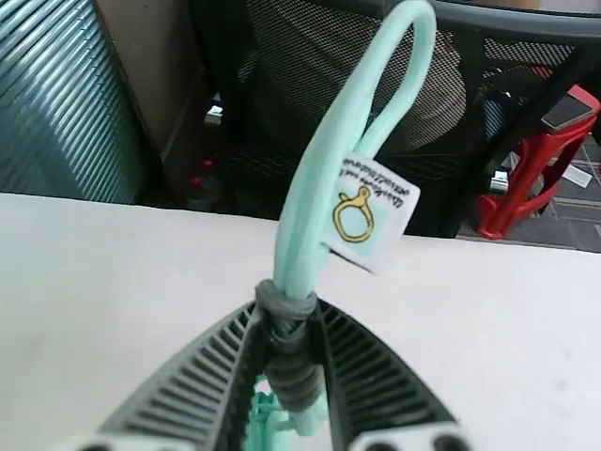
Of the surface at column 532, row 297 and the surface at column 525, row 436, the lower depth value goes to the surface at column 525, row 436.
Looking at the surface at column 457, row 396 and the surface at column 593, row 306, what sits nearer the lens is the surface at column 457, row 396.
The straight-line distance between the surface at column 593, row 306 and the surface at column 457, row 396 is 17 centimetres.
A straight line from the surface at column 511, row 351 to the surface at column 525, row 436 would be 7 centimetres long.
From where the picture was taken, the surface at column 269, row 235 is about 41 centimetres away.
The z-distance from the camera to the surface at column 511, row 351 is 36 centimetres.
